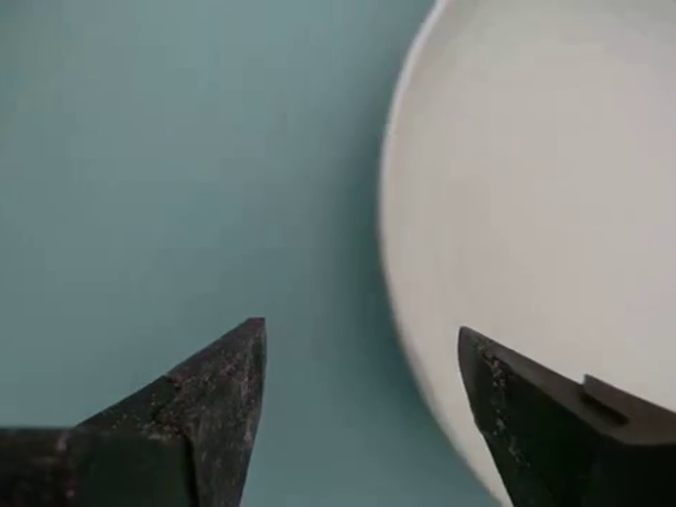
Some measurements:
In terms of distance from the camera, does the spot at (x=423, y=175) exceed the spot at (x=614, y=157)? No.
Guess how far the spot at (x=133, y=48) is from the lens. 13.2 cm.
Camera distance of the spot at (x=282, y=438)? 12.8 cm.
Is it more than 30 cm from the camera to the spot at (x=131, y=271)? No.
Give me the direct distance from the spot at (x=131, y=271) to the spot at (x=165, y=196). 2.3 cm.
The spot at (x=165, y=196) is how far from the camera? 12.9 cm.
